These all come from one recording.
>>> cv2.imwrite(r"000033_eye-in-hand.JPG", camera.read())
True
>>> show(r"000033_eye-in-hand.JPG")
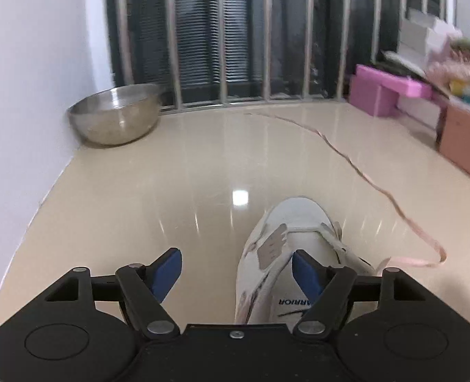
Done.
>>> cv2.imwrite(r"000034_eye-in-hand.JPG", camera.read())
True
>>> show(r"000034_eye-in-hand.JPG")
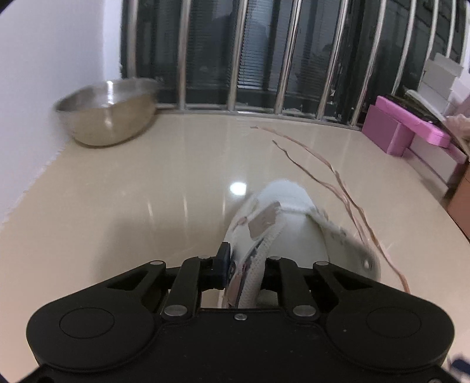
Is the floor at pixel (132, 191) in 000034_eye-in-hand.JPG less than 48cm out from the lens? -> Yes
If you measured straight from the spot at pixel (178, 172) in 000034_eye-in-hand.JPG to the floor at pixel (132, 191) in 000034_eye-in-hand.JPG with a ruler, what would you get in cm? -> 7.8cm
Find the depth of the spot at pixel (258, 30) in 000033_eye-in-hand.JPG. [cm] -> 63.2cm
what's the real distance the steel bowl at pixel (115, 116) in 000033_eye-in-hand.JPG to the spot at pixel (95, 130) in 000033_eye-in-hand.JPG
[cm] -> 5.3cm
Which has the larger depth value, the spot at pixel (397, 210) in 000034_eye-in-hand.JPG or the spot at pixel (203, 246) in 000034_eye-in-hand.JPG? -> The spot at pixel (397, 210) in 000034_eye-in-hand.JPG
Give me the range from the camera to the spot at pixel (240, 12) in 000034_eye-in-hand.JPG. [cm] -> 38.9cm
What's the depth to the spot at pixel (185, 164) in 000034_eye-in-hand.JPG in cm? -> 35.0cm
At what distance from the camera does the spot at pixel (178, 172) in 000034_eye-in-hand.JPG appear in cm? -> 33.1cm
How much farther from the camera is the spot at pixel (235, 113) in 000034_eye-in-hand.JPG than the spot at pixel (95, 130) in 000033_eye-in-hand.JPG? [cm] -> 8.8cm
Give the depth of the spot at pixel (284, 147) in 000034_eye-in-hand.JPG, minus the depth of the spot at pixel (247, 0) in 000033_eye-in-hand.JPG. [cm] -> -14.8cm
